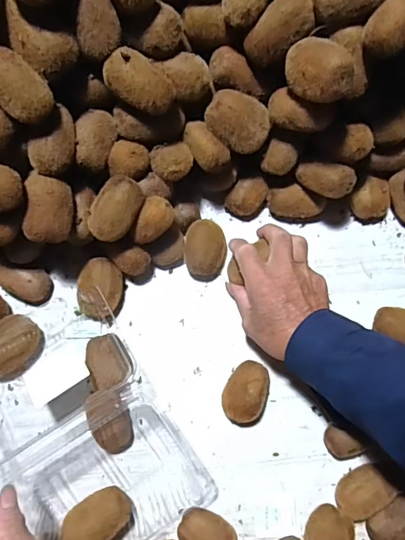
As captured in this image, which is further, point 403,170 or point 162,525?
point 403,170

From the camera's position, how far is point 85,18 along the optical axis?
0.397 meters

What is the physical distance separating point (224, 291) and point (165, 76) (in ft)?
0.772

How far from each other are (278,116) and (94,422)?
36.1 centimetres

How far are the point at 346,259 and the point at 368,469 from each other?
23.1 centimetres

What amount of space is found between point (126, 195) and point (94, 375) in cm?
19.0

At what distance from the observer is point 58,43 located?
394mm

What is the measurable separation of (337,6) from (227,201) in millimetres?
223

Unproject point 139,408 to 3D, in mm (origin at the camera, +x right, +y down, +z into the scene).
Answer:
(-69, 151, 485)

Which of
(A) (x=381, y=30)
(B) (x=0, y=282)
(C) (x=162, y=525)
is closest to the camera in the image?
(A) (x=381, y=30)

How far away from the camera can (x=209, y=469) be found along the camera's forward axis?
0.469 metres

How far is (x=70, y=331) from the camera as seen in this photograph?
1.663 feet

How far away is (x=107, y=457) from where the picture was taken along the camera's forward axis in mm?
473

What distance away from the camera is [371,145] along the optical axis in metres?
0.466

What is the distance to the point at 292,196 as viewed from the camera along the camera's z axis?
1.706 feet

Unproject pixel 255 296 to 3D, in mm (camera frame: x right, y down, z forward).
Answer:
(53, 26, 442)

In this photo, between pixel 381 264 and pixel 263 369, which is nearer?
pixel 263 369

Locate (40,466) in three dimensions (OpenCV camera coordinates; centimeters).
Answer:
(-17.1, 20.7, 47.0)

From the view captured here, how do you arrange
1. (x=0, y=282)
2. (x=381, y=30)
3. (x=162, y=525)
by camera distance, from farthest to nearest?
(x=0, y=282) → (x=162, y=525) → (x=381, y=30)

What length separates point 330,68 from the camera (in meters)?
0.377

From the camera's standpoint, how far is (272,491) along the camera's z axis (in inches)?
18.19

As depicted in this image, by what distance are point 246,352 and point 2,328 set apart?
0.877 ft

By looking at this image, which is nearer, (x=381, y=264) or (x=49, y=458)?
(x=49, y=458)
